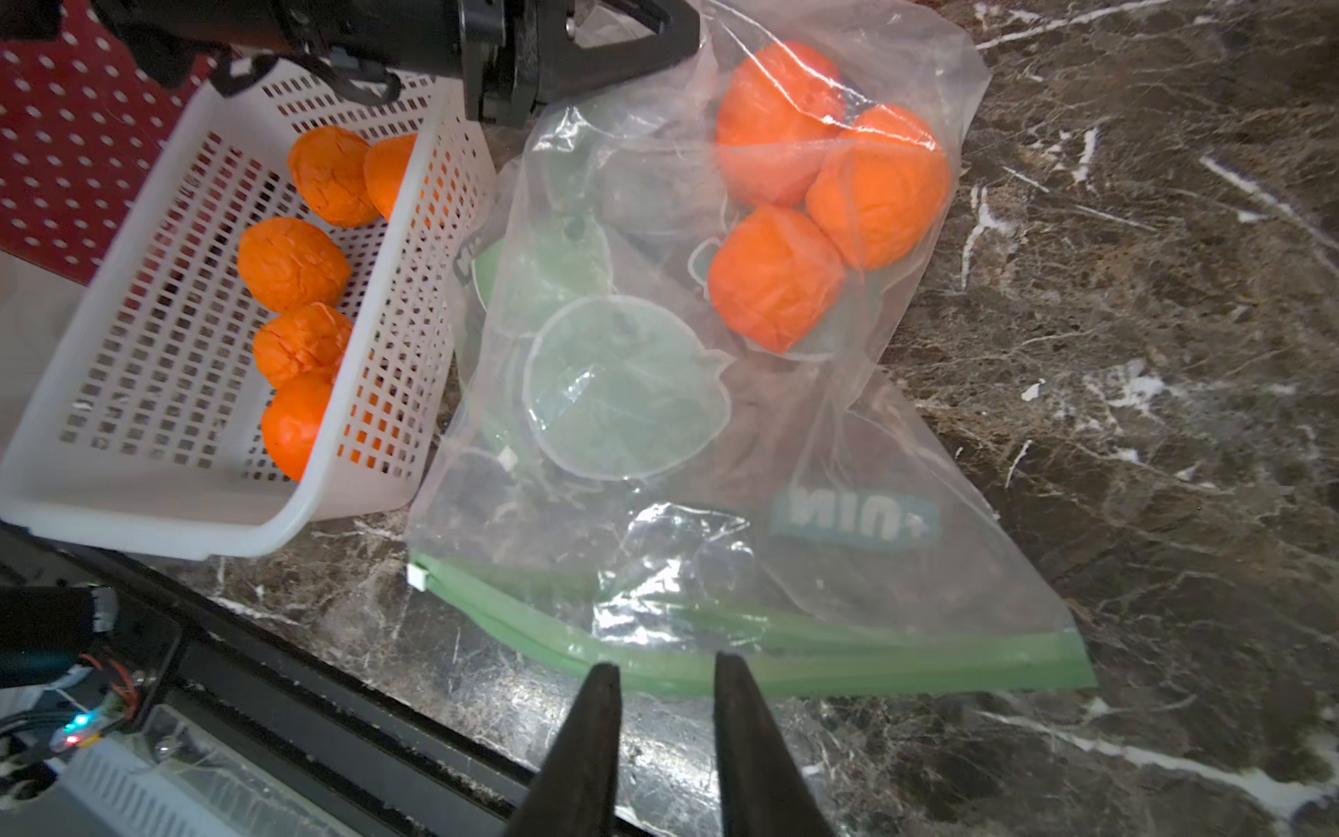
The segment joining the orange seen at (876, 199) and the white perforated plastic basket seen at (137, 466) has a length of 506 mm.
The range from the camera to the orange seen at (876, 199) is 212 mm.
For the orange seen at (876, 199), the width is 72 mm.
